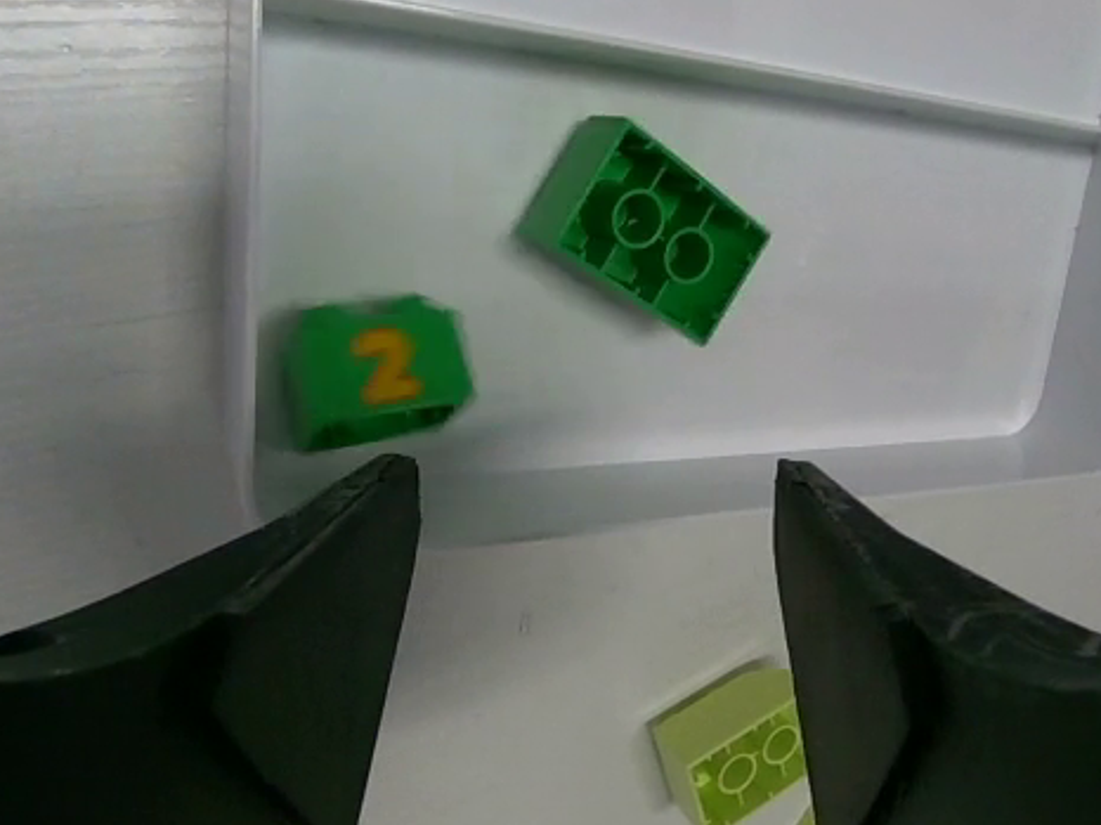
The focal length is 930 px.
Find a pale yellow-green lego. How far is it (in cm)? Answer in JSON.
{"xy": [728, 745], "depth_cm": 26.3}
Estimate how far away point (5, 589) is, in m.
0.184
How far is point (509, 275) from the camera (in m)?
0.216
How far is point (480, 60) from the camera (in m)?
0.200
